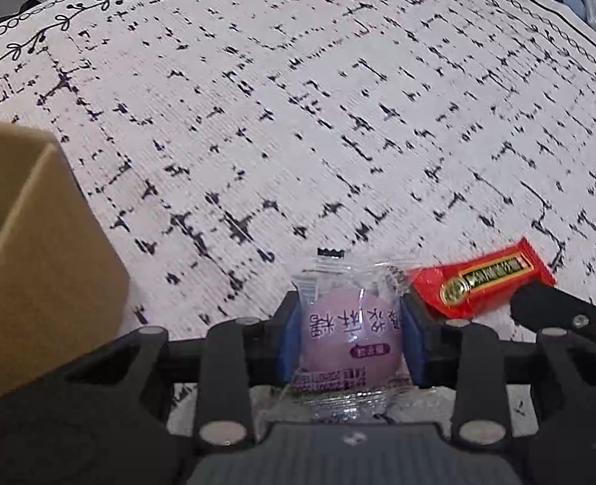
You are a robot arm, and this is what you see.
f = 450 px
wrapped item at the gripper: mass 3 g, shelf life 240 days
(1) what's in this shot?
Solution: A black gripper is around a small wrapped item on a patterned cloth, with a second wrapped item and part of a brown box nearby.
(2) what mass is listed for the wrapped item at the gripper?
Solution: It's listed as 3 g.
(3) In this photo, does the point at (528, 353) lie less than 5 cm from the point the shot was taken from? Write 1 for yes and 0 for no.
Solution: 0
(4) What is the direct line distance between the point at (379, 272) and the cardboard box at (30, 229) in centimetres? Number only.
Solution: 10.7
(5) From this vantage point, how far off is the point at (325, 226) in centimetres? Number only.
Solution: 20.9
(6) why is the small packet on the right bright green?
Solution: It's not green, that packet is red with a dark, gold-edged label.
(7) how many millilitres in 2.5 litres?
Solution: 2.5 litres is 2500 millilitres.
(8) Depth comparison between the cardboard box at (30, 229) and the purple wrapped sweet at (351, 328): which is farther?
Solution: purple wrapped sweet
